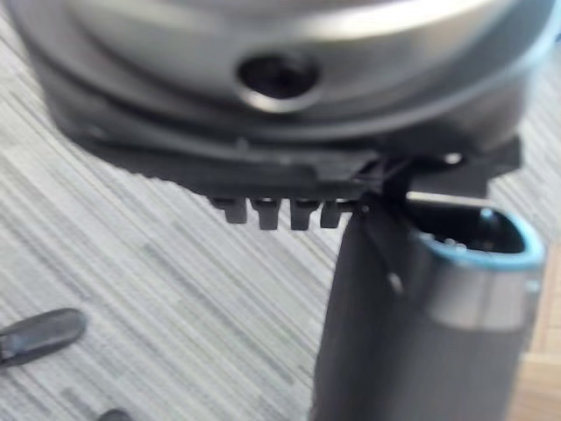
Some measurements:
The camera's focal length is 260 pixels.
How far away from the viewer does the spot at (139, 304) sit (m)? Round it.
around 0.51 metres
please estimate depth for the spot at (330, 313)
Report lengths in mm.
around 83 millimetres
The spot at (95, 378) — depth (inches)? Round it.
around 18 inches
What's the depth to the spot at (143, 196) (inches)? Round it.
around 22 inches
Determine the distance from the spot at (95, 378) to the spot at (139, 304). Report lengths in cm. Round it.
around 14 centimetres
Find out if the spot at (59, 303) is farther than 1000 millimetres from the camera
no
